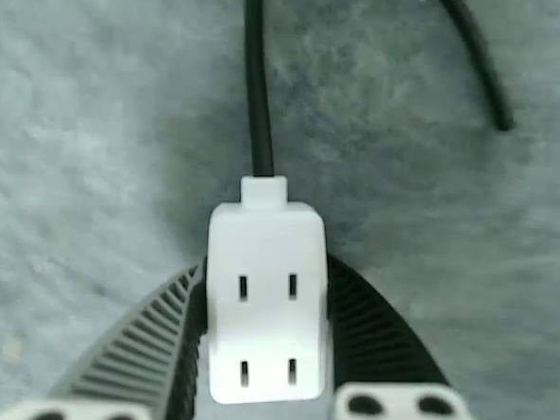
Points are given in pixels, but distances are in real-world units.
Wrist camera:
Operator: Could you work out the distance between the spot at (x=296, y=212) and the spot at (x=432, y=264)?
Robot: 45 mm
Operator: Could you work out the distance between the white outlet socket seen at (x=265, y=302) and the spot at (x=232, y=244)?
Robot: 15 mm
Operator: Could you work out the distance between the spot at (x=257, y=160) and the spot at (x=147, y=49)?
Robot: 35 mm
Operator: Could you work out the distance between the spot at (x=235, y=325) and the spot at (x=362, y=277)?
Robot: 34 mm
